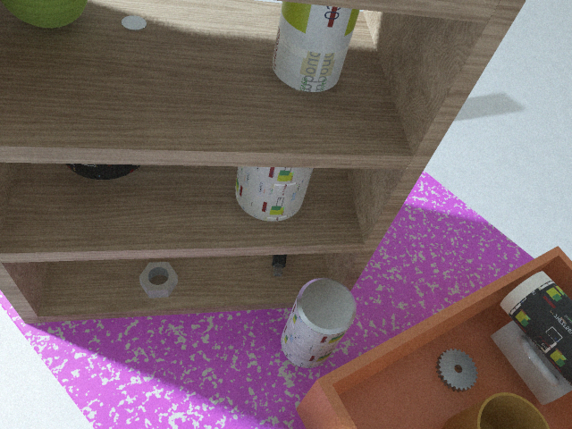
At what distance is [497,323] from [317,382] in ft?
1.105

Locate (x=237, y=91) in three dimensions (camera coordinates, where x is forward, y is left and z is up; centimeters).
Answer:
(40.4, 4.1, 10.4)

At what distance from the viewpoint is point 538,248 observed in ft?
5.591

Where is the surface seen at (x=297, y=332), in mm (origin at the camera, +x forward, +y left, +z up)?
(522, -13, -131)

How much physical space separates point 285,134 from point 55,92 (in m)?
0.177

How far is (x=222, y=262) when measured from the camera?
2.079 feet

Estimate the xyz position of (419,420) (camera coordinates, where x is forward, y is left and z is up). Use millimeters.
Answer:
(567, -162, -251)

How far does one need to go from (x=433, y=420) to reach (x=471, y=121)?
1.751m

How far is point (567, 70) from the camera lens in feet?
7.994

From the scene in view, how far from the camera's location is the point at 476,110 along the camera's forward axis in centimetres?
211.1

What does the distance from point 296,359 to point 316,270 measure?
129mm

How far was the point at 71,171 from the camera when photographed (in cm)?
50.6

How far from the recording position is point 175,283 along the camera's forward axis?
0.600m

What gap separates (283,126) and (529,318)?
378mm

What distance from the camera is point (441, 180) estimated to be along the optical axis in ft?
5.981

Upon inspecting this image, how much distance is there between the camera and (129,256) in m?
0.474

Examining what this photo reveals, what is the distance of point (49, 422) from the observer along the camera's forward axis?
1.161 meters

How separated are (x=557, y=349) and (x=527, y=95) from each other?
207.2 centimetres
